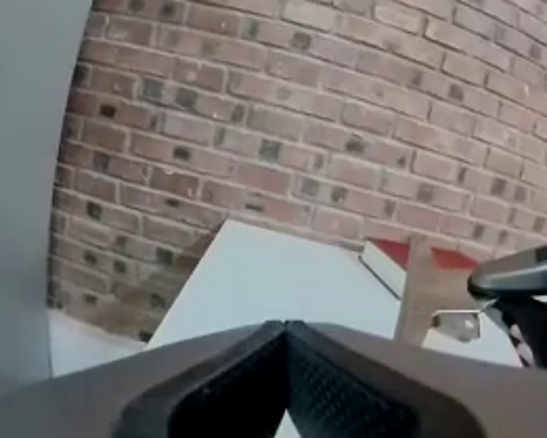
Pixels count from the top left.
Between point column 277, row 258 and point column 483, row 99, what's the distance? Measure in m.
0.572

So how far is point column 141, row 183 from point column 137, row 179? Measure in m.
0.013

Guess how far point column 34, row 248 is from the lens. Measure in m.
0.577

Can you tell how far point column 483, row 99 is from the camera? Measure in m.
0.597

